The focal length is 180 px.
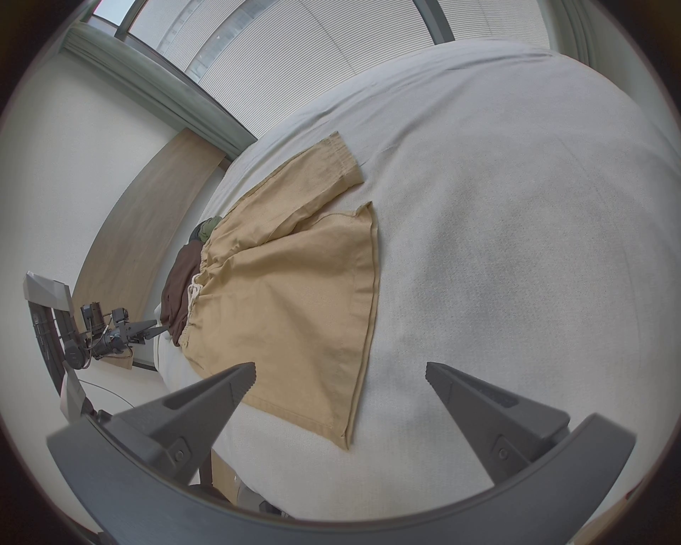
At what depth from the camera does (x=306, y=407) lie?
0.483ft

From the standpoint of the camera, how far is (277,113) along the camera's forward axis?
0.96 meters

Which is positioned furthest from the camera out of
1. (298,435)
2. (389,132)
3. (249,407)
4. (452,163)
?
(389,132)

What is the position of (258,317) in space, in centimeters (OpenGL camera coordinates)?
(-11.3, -6.1, -23.9)

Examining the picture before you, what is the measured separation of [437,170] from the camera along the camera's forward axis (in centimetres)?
16.7

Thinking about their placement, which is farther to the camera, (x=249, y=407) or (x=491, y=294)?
(x=249, y=407)

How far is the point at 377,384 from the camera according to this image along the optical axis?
0.13 meters

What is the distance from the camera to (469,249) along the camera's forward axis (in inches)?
4.92

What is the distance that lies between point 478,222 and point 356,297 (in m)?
0.12

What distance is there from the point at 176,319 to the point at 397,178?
2.092 feet

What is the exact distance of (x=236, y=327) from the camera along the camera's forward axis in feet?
0.85

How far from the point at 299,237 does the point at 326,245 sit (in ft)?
0.15

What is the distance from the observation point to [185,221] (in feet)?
2.95

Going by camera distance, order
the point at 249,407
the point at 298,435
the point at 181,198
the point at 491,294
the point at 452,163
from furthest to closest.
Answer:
1. the point at 181,198
2. the point at 249,407
3. the point at 452,163
4. the point at 298,435
5. the point at 491,294

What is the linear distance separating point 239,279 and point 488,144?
413 mm

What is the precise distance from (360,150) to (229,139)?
133.6 cm

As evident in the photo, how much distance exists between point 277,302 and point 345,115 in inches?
18.33

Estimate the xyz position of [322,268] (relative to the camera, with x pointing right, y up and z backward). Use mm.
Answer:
(-19, 5, -200)

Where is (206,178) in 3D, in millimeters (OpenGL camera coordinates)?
(-901, 638, -997)

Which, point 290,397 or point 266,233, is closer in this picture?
point 290,397

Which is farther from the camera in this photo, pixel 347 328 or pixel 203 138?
pixel 203 138

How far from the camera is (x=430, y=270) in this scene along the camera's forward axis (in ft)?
0.45

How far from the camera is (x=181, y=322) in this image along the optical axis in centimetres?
38.4
